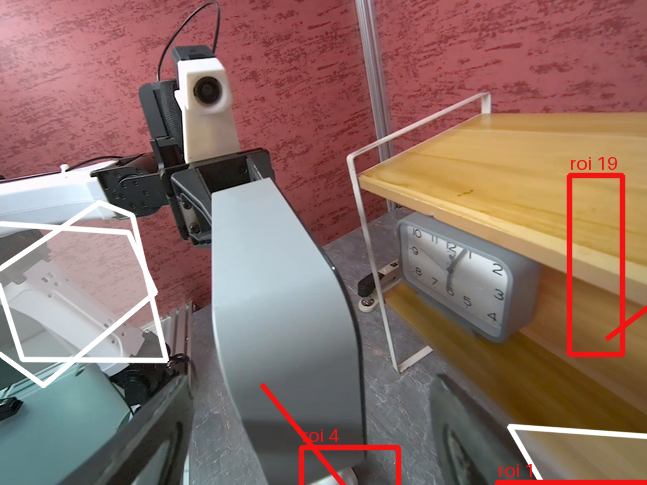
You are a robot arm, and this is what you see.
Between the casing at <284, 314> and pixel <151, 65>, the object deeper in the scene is pixel <151, 65>.
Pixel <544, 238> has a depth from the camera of sixteen centimetres.
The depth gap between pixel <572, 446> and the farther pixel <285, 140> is fifty-two centimetres.
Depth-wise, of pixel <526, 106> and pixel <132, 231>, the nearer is pixel <526, 106>.
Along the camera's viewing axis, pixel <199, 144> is twenty-three centimetres out.
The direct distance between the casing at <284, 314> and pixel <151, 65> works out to seventy-two centimetres.
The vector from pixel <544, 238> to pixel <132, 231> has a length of eighty centimetres.
